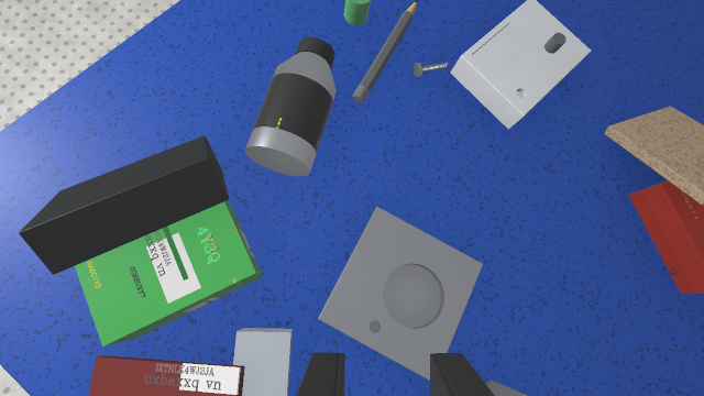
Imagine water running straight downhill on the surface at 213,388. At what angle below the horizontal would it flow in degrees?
19

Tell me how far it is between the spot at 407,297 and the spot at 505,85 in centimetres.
19.2

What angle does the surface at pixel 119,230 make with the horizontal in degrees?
37

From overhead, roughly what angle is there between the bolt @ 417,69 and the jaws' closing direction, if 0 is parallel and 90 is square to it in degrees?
15

